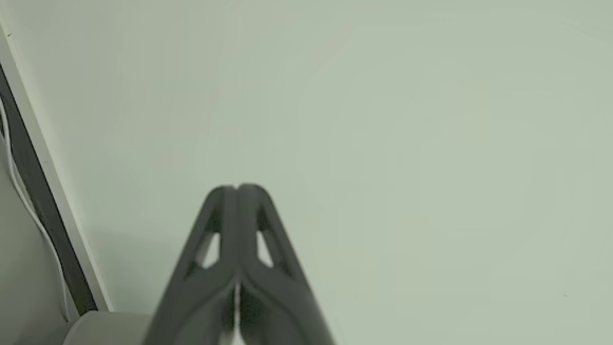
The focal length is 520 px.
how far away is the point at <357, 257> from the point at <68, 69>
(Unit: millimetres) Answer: 367 millimetres.
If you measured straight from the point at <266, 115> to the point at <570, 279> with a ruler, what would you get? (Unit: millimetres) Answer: 351 millimetres.
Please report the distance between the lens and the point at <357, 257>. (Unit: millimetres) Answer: 577 millimetres.
